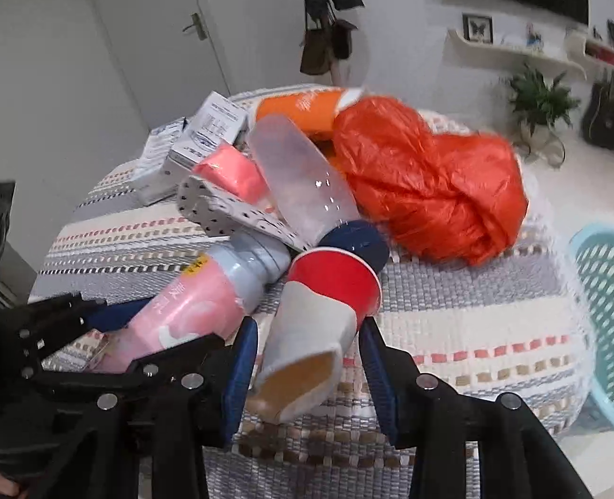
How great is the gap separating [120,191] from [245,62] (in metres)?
1.571

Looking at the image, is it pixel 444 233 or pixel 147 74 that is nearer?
pixel 444 233

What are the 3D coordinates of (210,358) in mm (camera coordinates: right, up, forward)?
(-33, -37, 90)

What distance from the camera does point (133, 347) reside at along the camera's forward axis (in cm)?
12.4

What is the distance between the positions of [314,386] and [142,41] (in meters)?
2.176

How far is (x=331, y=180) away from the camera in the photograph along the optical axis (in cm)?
16.5

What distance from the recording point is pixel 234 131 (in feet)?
0.937

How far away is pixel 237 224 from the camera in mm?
160

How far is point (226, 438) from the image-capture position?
65mm

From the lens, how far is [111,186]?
34.5 centimetres

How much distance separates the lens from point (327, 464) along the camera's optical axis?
0.374 ft

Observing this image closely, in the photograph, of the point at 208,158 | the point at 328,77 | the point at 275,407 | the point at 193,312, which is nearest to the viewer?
the point at 275,407

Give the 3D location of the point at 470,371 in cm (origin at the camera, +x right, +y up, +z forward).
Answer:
(8.8, -6.5, 12.9)

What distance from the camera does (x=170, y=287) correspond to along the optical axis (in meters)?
0.143

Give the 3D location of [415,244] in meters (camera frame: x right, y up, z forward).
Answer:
(0.063, 0.003, 0.161)

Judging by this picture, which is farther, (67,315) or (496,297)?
(496,297)

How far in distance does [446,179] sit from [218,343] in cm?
14.4

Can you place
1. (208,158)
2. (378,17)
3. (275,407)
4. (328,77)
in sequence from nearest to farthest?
(275,407) < (208,158) < (378,17) < (328,77)

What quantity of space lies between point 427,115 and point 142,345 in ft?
1.106

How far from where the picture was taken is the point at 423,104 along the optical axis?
1547 millimetres

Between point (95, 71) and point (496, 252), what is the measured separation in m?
2.251

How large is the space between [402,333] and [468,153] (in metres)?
0.108

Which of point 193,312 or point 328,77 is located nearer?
point 193,312
